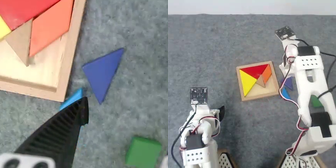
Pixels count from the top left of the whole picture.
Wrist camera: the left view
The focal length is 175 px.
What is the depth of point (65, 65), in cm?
18.3
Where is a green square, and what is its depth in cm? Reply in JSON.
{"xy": [143, 152], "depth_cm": 20.9}
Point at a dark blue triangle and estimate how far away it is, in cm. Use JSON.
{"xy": [102, 72], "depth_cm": 18.7}
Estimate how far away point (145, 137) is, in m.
0.213
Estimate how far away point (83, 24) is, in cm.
18.1
